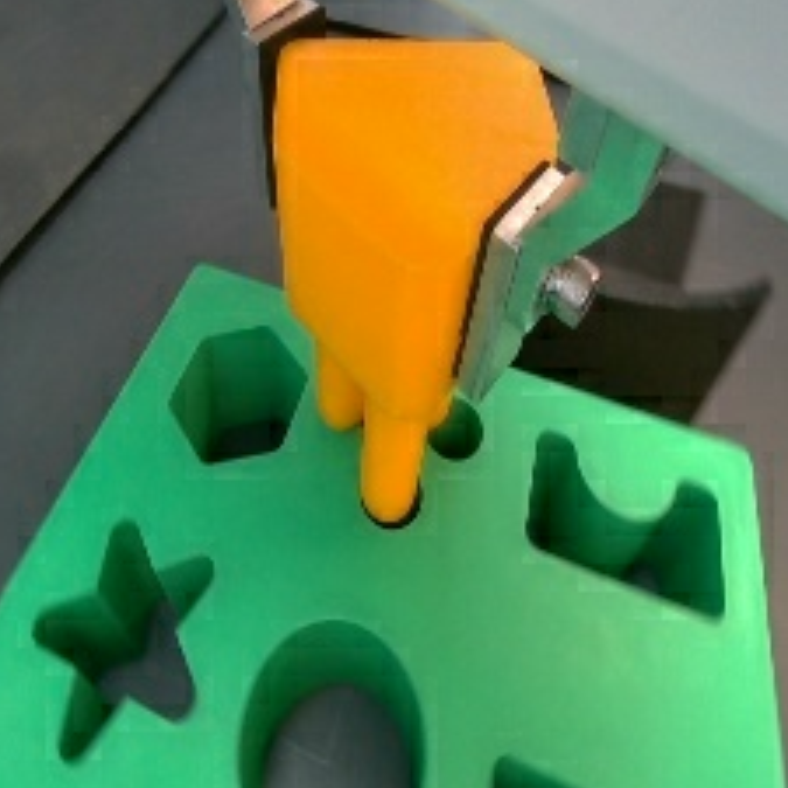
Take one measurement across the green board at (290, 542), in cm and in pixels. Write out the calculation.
Real size ≈ 24.3 cm
Edges: (33, 542), (758, 542)
Size in the image = 758 - 33 = 725 px
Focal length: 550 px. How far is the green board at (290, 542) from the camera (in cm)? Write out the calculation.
Depth = focal length · real size / size in the image = 550 · 24.3 / 725 = 18.4 cm
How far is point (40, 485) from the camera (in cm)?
25.2
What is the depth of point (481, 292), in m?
0.117
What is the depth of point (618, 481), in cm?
19.3
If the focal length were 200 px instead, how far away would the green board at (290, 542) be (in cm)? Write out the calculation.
Depth = focal length · real size / size in the image = 200 · 24.3 / 725 = 6.7 cm
